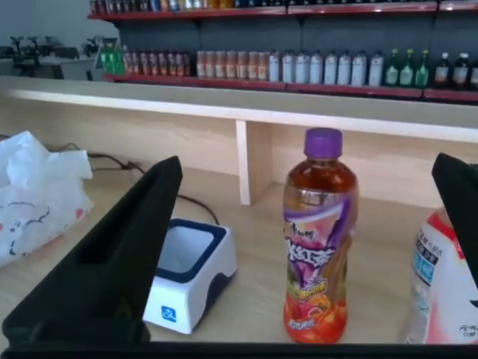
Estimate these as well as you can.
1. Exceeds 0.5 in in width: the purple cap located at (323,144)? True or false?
True
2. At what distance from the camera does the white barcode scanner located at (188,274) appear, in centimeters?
I'd say 34.2 cm.
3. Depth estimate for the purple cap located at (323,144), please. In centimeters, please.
That's 23.4 cm.
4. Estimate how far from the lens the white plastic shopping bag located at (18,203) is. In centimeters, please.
The camera is 44.6 cm from the white plastic shopping bag located at (18,203).
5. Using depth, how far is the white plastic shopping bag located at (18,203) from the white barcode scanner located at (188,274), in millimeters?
Close to 295 mm.
